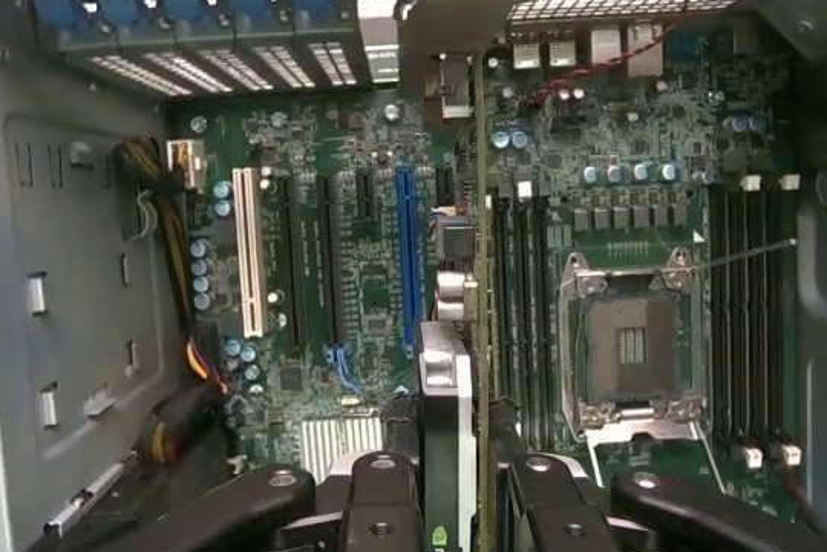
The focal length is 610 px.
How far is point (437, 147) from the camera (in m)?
0.314
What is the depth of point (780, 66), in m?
0.312
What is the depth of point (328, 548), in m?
0.096
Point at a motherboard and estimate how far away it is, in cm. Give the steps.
Pixel: (637, 209)
Edge pixels: (192, 267), (790, 271)
Span in the image = √((790 - 192)² + (271 - 267)²) = 598 px
True span ≈ 31.4 cm
Depth = focal length × true span / span in the image = 610 × 31.4 / 598 = 32.0 cm
